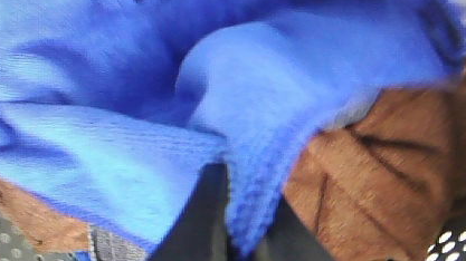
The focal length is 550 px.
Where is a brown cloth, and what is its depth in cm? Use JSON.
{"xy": [376, 184], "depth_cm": 27.6}
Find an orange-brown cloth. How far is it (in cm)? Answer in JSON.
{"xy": [50, 231], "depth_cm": 29.6}
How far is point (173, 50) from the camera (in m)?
0.263
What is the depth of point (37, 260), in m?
0.306
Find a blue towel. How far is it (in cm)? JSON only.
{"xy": [103, 44], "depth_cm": 25.1}
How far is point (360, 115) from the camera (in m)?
0.286
